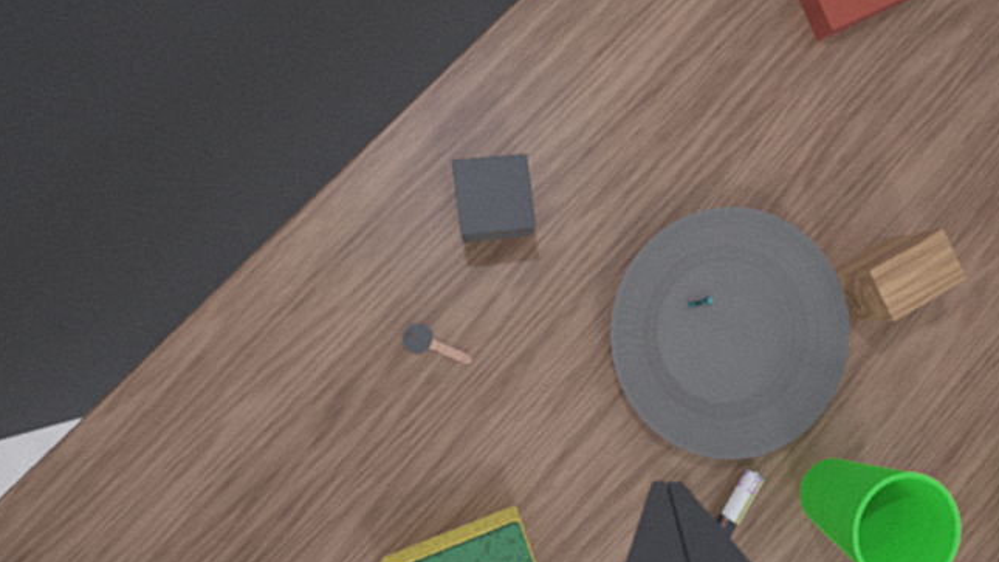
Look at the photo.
- tool tip to the cup at (891, 520) along axis: 246 mm
- the block at (899, 276) camera depth: 414 mm
- the block at (899, 276) left or right of hand: Right
- the block at (494, 197) distance from fingertips: 262 mm
- TCP approach distance the battery at (739, 502): 251 mm
- fingertip approach offset of the key at (428, 341): 254 mm
- pixel (361, 477) vs pixel (155, 556) closer to fingers: Pixel (361, 477)
- forward TCP travel left to the bolt at (700, 302): 289 mm
